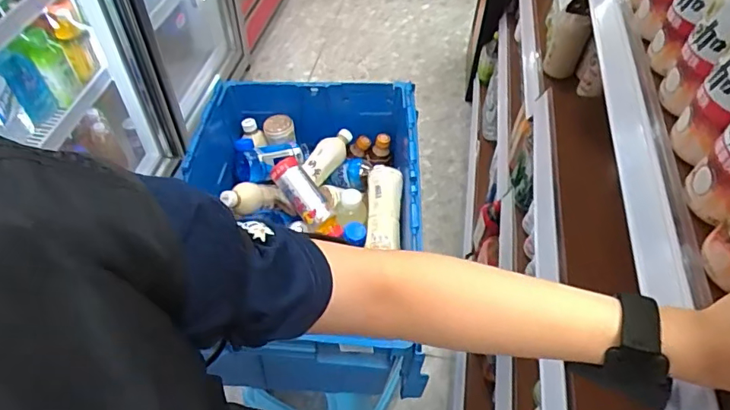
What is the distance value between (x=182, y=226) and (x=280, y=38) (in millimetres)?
2592

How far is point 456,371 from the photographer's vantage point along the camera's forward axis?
141.1 centimetres

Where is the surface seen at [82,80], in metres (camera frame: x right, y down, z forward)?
(-0.759, -0.336, 1.371)

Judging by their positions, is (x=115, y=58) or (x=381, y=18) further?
(x=381, y=18)

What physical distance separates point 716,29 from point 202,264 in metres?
0.48

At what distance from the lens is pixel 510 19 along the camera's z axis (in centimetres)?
180.6

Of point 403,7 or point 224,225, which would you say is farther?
point 403,7

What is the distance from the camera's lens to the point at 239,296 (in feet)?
0.89

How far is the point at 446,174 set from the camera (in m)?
1.90

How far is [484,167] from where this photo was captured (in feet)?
5.69

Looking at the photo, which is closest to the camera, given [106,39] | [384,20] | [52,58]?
[52,58]

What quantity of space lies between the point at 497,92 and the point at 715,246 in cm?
138.6

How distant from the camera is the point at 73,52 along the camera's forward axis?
1.35m

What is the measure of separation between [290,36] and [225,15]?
0.47 metres

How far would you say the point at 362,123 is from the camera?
1.12 m

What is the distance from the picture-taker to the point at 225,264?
0.885 ft

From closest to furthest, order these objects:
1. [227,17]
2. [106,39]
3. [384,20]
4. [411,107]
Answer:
[411,107]
[106,39]
[227,17]
[384,20]

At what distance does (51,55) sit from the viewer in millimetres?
1275

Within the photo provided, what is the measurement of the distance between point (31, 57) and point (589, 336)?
1.42 m

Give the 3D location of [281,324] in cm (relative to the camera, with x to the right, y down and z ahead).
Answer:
(-4.8, 6.8, 29.2)

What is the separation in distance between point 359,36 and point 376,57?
0.13 metres

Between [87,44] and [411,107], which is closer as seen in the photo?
[411,107]

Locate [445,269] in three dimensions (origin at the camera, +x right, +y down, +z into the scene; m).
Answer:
(0.056, 0.045, 0.356)
